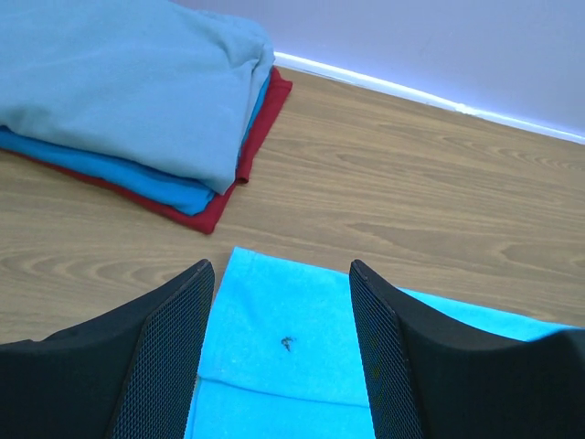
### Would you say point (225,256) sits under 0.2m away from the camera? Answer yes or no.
no

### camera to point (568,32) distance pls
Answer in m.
0.458m

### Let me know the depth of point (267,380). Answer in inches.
10.6in

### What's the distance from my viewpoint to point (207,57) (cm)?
36.2cm

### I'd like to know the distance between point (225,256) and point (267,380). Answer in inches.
4.2in

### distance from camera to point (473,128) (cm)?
52.0cm

